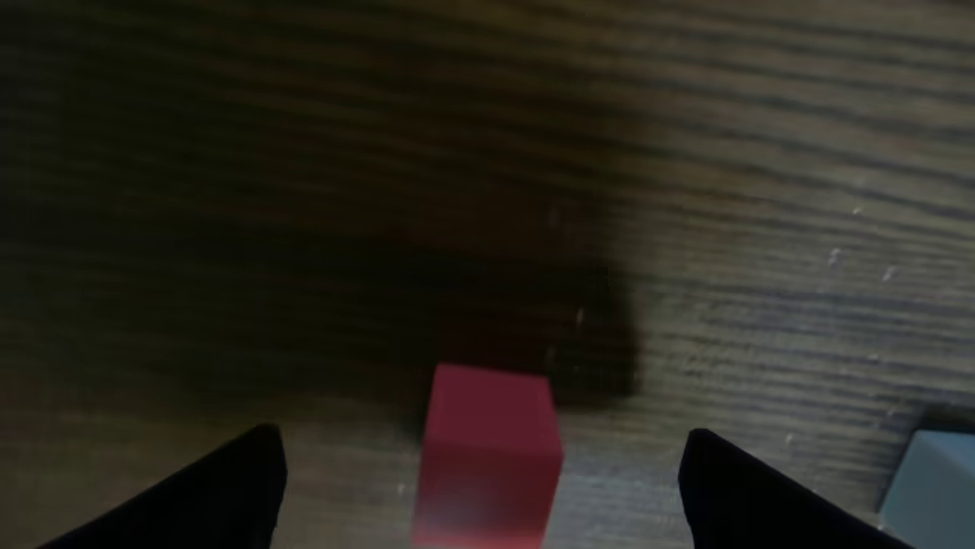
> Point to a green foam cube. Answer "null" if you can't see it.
null
